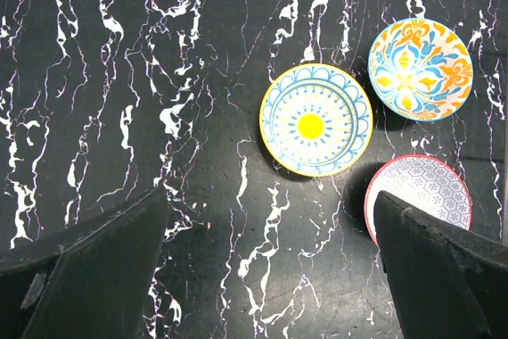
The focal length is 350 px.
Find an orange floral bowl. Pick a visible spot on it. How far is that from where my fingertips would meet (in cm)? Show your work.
Where the fingertips would meet: pixel (269, 195), depth ≈ 14.9 cm
Orange floral bowl: pixel (421, 69), depth ≈ 43.5 cm
Forward = object depth - fingertip depth = 43.5 - 14.9 = 28.6 cm
Right of the fingertips ≈ 18.6 cm
Down from the fingertips ≈ -12.2 cm
Straight-line distance = √(forward² + right² + down²) = √(28.6² + 18.6² + (-12.2)²) = 36.2 cm
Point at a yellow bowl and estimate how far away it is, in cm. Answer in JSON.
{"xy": [315, 120], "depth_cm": 41.9}
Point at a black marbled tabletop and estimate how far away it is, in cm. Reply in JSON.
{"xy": [128, 69], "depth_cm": 42.1}
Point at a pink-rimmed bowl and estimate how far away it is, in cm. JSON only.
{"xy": [417, 194], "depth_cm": 39.4}
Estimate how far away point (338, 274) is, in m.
0.409
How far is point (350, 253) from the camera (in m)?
0.413
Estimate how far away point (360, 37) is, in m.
0.447
